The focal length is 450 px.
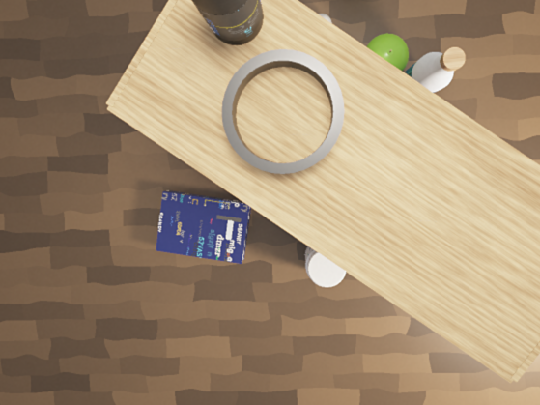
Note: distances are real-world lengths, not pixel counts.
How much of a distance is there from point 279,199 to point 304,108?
2.97 inches

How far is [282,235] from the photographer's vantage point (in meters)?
0.904

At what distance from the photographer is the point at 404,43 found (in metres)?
0.797

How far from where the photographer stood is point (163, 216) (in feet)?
2.885

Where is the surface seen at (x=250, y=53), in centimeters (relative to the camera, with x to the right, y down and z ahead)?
(-1.6, -11.8, 35.8)

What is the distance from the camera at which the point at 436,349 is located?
0.907 m

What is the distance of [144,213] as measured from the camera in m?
0.917

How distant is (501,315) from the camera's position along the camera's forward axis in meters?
0.366

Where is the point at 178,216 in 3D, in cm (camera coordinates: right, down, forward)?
(-17.9, 2.6, 87.7)

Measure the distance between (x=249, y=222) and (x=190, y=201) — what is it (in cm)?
12.5

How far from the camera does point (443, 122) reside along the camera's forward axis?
1.162 feet

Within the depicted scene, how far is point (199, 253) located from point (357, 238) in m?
0.560

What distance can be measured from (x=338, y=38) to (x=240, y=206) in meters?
0.544

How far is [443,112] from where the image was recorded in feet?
1.160

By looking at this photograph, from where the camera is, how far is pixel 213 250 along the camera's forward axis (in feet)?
2.886

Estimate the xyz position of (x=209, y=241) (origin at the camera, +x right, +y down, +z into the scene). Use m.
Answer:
(-0.119, 0.075, 0.878)
